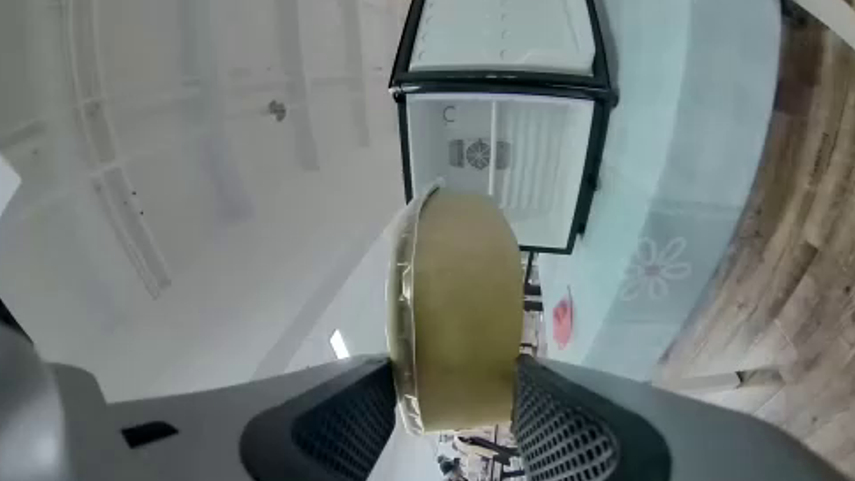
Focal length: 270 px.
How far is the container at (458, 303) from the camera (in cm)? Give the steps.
True size ~ 5.0 cm
Opposite edges: (387, 310), (522, 310)
Size in pixels = 522 - 387 = 135 px
Depth = focal length * true size / size in pixels = 270 * 5.0 / 135 = 10.0 cm
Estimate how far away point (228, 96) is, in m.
1.563
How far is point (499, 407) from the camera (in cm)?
10.5
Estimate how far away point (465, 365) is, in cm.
9.5
